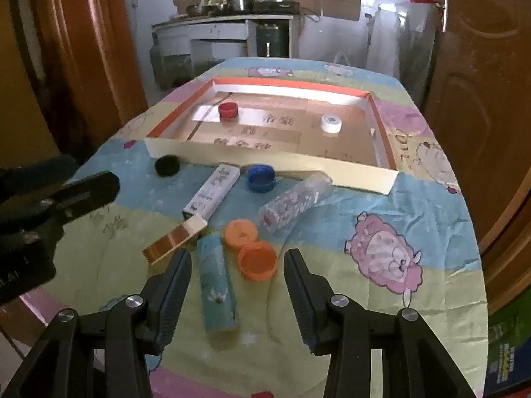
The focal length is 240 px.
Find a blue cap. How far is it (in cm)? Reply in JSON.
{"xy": [261, 177], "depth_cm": 25.3}
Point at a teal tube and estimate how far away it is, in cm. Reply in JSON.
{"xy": [216, 286], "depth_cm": 16.6}
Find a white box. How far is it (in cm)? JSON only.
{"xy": [211, 190], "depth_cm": 24.1}
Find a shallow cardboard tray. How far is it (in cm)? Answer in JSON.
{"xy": [283, 158], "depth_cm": 24.3}
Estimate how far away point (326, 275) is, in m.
0.175
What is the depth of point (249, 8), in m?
1.440
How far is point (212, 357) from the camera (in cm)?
13.6
